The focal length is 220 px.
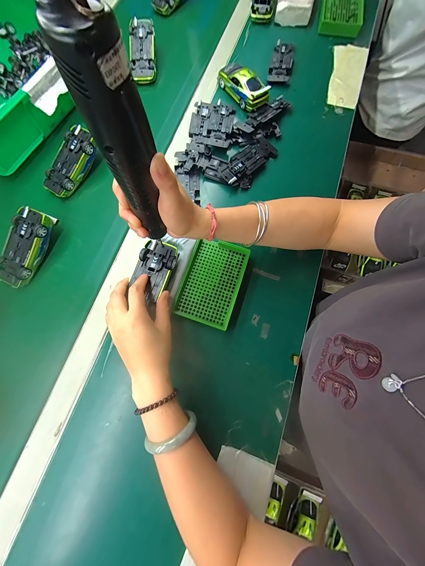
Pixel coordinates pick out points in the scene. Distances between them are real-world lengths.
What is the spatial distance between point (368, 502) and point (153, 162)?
312 mm

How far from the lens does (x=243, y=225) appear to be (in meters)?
0.286

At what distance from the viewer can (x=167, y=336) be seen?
0.283 metres

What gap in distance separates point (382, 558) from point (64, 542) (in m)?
0.363

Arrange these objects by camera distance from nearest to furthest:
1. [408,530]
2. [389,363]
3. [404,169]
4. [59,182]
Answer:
1. [408,530]
2. [389,363]
3. [59,182]
4. [404,169]

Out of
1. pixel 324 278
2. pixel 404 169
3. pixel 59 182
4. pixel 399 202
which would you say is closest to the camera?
pixel 399 202

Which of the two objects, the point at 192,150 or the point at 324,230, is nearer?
the point at 324,230

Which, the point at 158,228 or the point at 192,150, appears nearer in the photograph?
the point at 158,228

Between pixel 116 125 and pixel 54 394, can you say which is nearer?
pixel 116 125

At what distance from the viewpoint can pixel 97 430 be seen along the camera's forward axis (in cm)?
31.4

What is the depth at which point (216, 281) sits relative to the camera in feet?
1.179

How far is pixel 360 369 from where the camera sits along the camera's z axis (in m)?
0.215

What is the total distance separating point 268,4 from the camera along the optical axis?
0.528 m

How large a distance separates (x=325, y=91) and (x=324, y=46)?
147mm

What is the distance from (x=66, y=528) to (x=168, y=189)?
0.441 m

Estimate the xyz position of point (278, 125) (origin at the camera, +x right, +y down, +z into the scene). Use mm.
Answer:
(134, -320, 444)

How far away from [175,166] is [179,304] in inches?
10.59

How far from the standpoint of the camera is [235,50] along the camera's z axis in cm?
52.2

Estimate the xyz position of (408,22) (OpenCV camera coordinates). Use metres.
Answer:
(0.461, -0.614, 0.514)

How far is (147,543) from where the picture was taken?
0.283 m

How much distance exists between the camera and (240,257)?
1.210ft

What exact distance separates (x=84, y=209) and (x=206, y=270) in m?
0.271

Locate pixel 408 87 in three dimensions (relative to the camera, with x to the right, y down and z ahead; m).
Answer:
(0.519, -0.519, 0.579)
